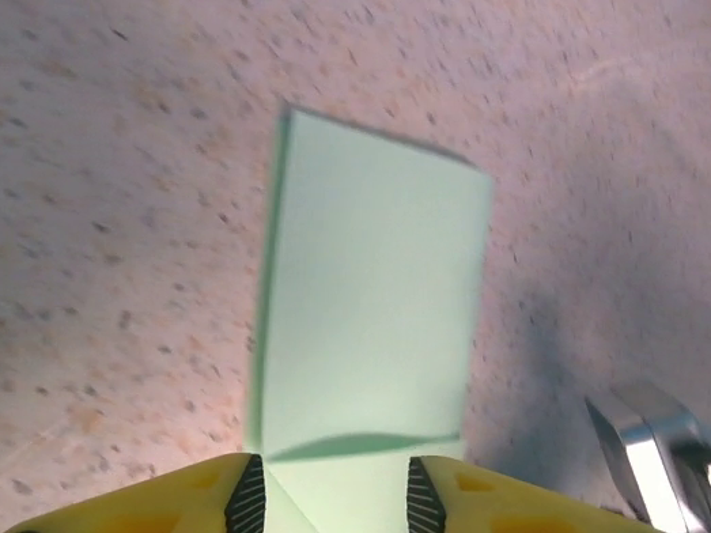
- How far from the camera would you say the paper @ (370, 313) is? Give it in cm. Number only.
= 17.5
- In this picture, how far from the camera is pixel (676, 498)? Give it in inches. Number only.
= 6.4
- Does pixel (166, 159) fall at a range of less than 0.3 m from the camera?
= yes
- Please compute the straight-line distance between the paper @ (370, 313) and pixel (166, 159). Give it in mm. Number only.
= 81
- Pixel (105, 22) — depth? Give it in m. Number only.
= 0.117
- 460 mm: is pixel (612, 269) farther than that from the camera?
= no
